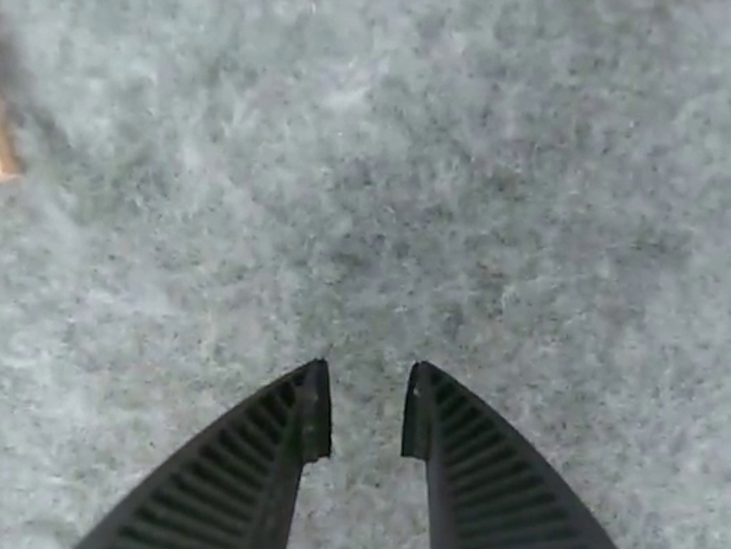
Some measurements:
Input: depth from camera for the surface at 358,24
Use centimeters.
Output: 13.0
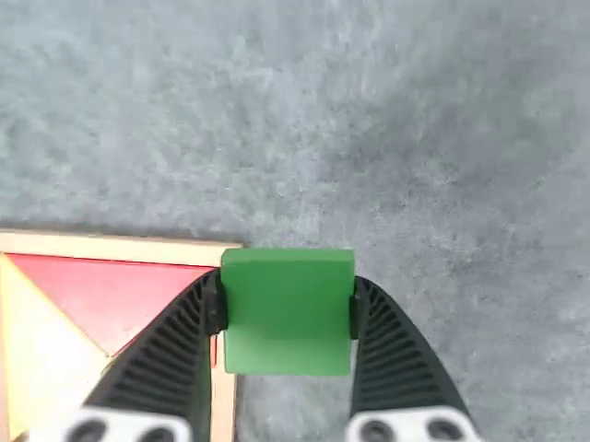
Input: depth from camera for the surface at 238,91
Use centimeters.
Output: 18.9
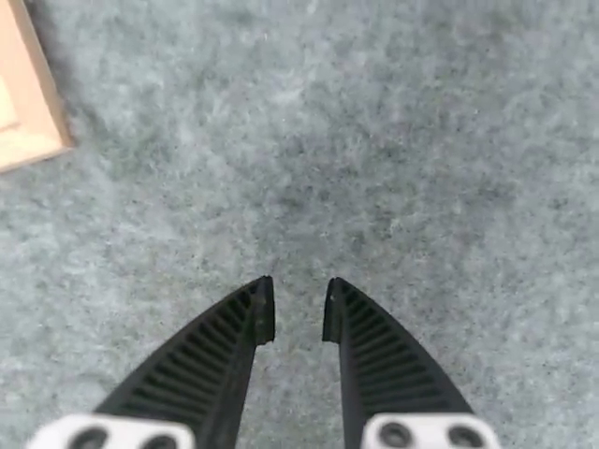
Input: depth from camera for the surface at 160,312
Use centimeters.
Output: 14.1
